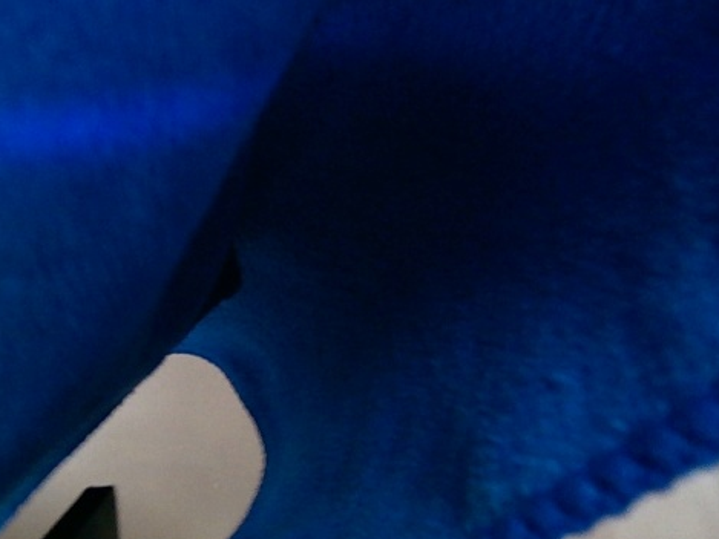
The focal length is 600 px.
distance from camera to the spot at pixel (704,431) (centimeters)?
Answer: The spot at pixel (704,431) sits about 11.7 cm away.
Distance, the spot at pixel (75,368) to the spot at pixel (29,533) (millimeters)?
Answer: Close to 242 mm.
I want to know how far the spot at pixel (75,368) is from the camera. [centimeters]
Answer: 14.2 cm or so.
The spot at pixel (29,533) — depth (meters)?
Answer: Roughly 0.316 m.
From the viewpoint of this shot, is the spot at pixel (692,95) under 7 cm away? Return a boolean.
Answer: false
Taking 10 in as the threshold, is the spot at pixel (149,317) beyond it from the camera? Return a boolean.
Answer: false
